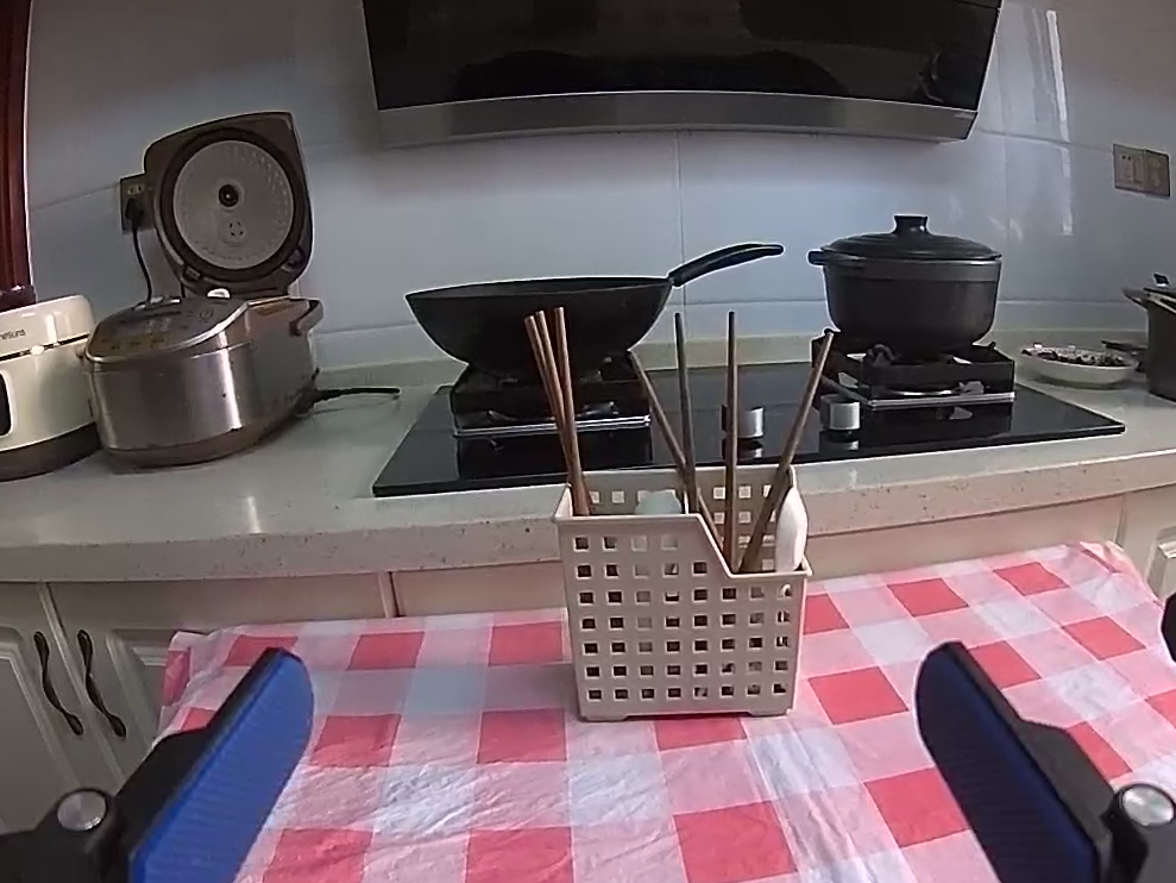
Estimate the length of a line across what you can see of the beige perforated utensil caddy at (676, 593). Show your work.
Real span ≈ 14.4 cm
Opposite edges: (565, 597), (805, 590)
Apparent span = √((805 - 565)² + (597 - 590)²) = 240 px
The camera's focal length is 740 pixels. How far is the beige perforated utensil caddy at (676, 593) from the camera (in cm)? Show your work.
Distance = focal length · real span / apparent span = 740 · 14.4 / 240 = 44.4 cm
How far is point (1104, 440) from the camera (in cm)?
67.0
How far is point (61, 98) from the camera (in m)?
0.921
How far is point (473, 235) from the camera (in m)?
1.077
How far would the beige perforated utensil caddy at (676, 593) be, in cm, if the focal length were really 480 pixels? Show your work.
Distance = focal length · real span / apparent span = 480 · 14.4 / 240 = 28.8 cm
